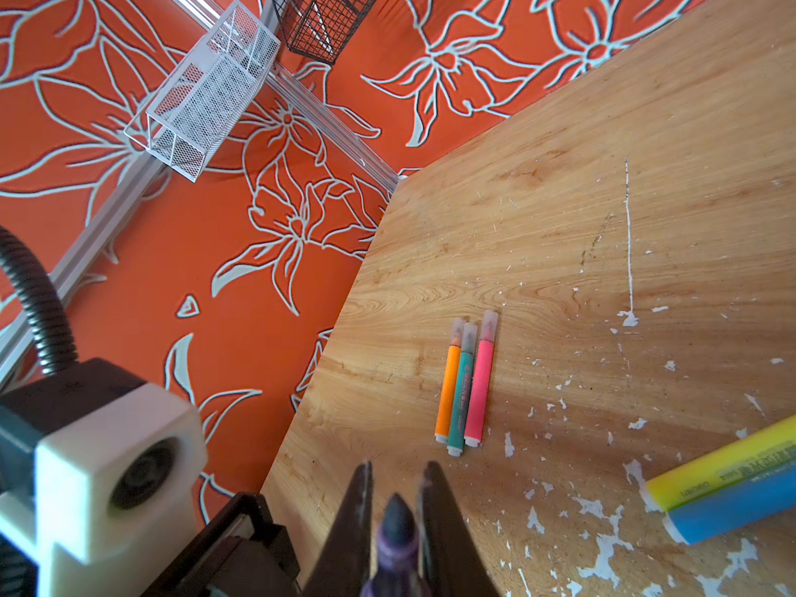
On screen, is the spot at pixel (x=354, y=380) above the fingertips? Yes.
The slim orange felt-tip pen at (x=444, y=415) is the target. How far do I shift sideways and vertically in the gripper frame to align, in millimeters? It's 51 mm to the right and 180 mm down in the gripper's frame.
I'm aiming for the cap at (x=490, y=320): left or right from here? My answer: right.
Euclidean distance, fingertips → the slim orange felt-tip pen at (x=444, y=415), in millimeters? I estimate 269 mm.
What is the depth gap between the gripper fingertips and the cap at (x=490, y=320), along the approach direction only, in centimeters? 25.5 cm from the fingertips.
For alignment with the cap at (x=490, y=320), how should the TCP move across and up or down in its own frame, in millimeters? To line the gripper up with the cap at (x=490, y=320) in its own frame, it should move 106 mm to the right and 109 mm down.
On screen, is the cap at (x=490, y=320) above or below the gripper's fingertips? In the picture, the cap at (x=490, y=320) is above the gripper's fingertips.
